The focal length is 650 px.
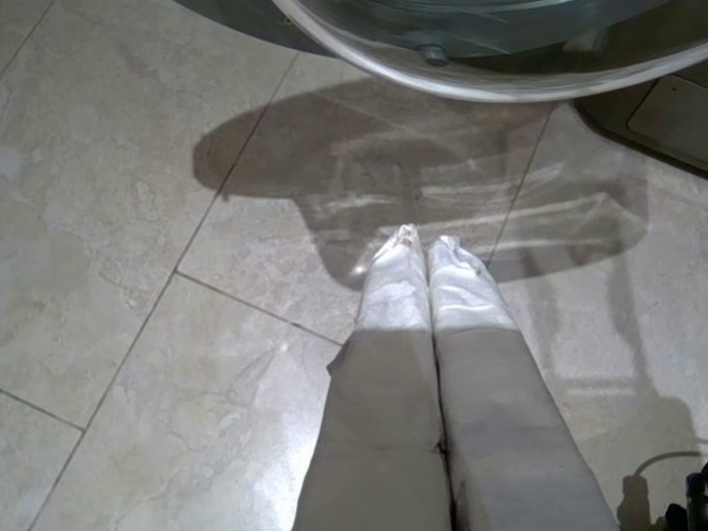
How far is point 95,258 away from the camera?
77.8 cm

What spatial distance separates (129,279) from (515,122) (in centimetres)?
51.5

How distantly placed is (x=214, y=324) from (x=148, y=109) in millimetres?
296

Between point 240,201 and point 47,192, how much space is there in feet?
0.770

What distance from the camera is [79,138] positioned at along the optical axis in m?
0.829

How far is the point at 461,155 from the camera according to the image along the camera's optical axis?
828mm

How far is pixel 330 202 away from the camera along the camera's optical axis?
80.5cm

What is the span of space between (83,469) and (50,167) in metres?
0.368

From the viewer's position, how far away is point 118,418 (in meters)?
0.718

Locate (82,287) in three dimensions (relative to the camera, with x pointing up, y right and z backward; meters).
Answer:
(-0.025, -0.317, -0.767)

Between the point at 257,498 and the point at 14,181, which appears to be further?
the point at 14,181

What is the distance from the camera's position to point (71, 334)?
74.9 cm

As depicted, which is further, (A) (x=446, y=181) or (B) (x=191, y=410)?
(A) (x=446, y=181)

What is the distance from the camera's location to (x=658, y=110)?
2.463ft

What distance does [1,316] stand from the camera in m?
0.754

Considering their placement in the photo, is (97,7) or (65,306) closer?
(65,306)

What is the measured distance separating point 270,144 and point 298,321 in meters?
0.231

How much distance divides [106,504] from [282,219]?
374 mm

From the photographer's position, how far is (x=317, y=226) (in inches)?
31.30

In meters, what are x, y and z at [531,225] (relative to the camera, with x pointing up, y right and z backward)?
(0.048, 0.215, -0.798)

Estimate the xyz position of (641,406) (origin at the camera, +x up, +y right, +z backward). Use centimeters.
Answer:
(-15.9, 32.4, -72.5)
